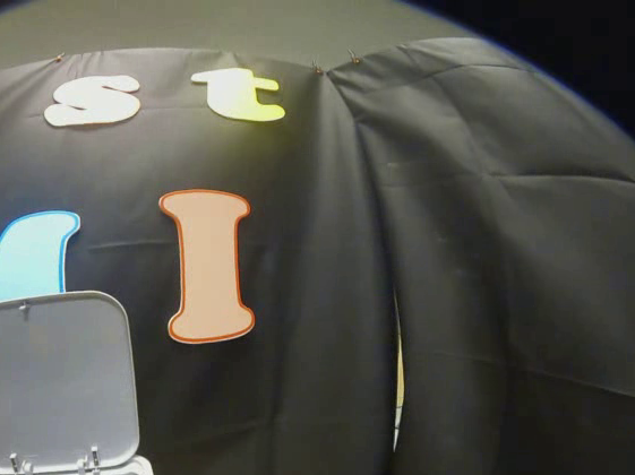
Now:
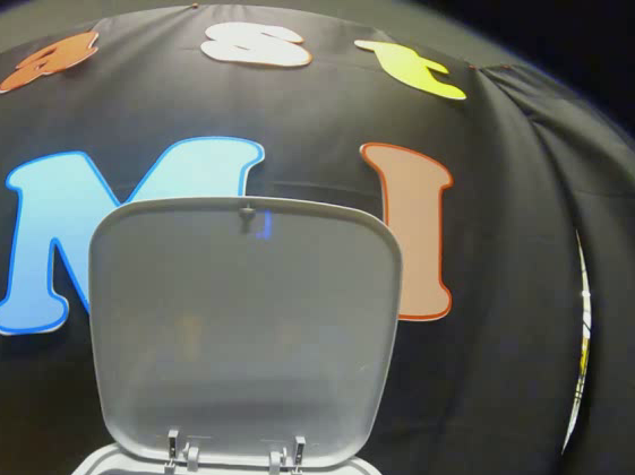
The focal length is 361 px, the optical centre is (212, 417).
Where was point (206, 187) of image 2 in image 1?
[32, 263]
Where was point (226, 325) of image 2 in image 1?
[26, 383]
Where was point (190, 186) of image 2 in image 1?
[21, 264]
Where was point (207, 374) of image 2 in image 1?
[22, 416]
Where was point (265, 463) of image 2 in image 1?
[75, 467]
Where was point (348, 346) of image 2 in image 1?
[104, 384]
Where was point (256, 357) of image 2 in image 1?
[48, 401]
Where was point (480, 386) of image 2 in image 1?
[296, 384]
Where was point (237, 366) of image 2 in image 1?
[38, 408]
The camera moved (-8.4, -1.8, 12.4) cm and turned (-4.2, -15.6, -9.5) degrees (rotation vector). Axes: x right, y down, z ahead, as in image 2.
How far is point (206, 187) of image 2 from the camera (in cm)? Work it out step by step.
Same point in image 1: (32, 263)
Lens distortion: too large to triangulate
Estimated depth ≈ 34.7 cm
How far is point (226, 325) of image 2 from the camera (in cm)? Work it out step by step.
Same point in image 1: (26, 383)
Lens distortion: too large to triangulate
Estimated depth ≈ 20.7 cm
